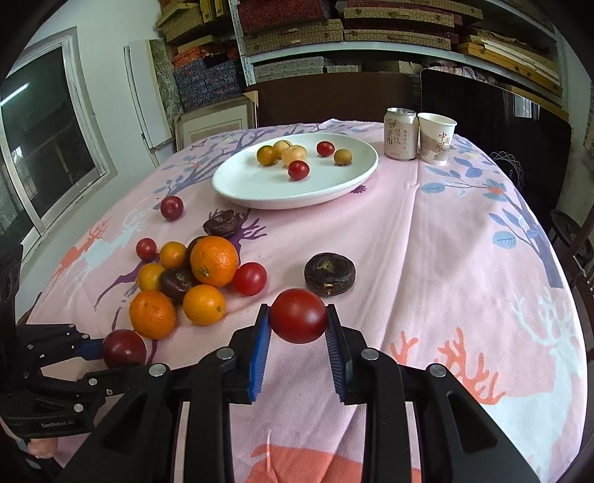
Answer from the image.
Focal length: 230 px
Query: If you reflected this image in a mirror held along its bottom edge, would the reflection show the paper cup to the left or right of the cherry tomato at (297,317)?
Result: right
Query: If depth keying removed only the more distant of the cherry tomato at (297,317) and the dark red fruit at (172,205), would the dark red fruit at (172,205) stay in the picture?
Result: no
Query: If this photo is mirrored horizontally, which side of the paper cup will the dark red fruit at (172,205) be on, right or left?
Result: right
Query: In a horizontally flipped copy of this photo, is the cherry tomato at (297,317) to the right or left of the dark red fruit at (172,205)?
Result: left
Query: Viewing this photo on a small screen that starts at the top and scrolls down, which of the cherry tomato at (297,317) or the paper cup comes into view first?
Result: the paper cup
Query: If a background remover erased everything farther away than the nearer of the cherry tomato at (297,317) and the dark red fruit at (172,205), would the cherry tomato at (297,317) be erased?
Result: no
